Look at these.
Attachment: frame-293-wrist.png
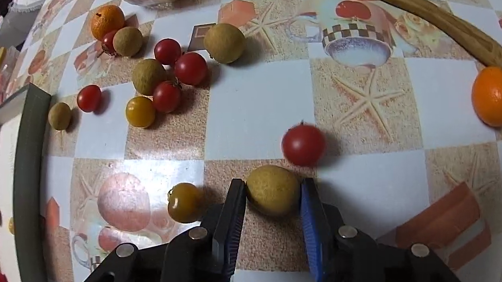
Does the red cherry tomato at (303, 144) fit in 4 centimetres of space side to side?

yes

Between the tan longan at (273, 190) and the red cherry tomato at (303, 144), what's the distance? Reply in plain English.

roughly 2.6 centimetres

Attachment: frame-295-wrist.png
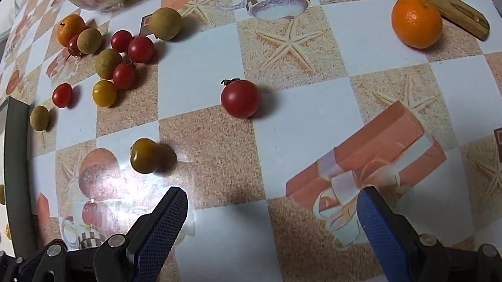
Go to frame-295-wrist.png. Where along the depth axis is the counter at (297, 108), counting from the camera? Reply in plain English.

It's 14.9 centimetres away.

